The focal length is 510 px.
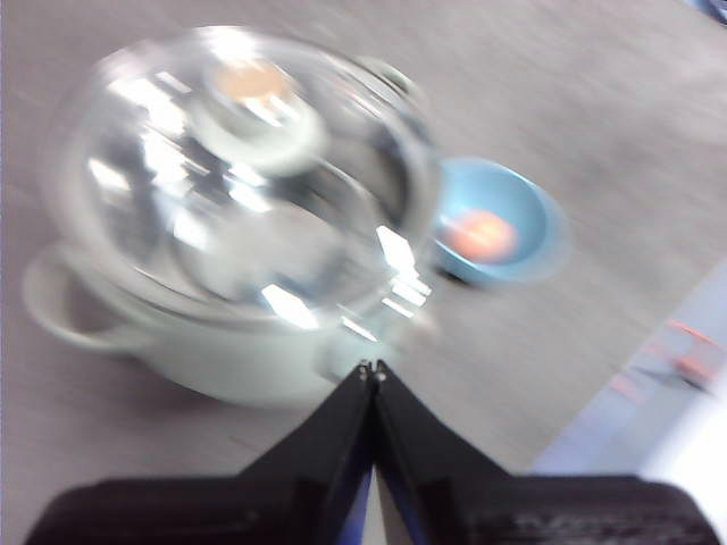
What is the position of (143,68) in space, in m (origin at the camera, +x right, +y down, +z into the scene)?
(-0.163, -0.146, 0.370)

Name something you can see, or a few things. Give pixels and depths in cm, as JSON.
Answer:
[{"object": "steamer", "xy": [228, 274], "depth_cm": 37.4}]

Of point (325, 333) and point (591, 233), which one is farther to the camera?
point (591, 233)

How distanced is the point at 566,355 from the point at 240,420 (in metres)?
0.27

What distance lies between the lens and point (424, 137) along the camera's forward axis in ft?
1.25

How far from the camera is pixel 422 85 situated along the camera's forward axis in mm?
611

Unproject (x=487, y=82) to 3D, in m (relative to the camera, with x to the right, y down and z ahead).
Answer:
(0.141, -0.232, 0.629)

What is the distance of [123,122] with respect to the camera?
0.36 meters

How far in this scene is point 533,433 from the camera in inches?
15.83

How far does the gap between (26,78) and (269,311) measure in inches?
18.83

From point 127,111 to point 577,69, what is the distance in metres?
0.55

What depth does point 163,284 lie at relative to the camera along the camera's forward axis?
294mm

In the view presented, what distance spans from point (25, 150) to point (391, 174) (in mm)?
374

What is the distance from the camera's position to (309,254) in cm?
40.3

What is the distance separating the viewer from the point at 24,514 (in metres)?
0.34

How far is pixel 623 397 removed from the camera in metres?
0.43

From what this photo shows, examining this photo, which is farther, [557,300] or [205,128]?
[557,300]

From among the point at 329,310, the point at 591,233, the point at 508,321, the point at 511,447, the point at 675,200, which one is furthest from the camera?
the point at 675,200
